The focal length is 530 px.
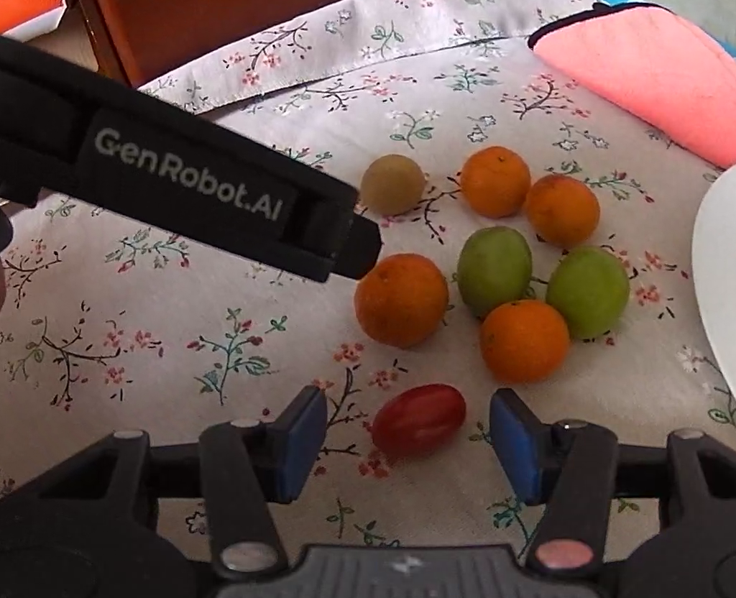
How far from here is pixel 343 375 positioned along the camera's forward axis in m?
0.194

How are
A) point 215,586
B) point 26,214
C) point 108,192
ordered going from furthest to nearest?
point 26,214
point 108,192
point 215,586

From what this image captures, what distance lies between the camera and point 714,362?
0.165 metres

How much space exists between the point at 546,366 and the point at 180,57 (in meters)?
0.324

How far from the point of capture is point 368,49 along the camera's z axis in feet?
1.134

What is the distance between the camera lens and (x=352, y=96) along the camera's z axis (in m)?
0.316

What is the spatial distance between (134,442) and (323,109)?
26.7 cm

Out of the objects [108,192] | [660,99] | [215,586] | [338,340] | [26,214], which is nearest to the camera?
[215,586]

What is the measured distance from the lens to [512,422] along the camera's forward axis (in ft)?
0.357

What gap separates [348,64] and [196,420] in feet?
0.852

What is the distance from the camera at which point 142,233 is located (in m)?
0.265

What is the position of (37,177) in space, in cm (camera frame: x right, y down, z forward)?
(-5.1, -1.8, 6.9)

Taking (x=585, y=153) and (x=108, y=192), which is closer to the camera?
(x=108, y=192)

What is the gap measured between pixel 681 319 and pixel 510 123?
145mm

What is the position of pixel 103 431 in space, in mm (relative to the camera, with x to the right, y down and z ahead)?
(-108, 54, 194)

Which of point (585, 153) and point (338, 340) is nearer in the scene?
point (338, 340)

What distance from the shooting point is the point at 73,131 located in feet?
0.232

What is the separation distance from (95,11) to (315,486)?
0.332 metres

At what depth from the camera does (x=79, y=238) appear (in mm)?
273

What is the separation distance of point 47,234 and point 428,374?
0.244 m

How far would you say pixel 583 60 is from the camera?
277 mm

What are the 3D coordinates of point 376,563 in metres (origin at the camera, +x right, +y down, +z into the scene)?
(0.001, 0.031, 0.057)

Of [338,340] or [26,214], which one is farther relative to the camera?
[26,214]
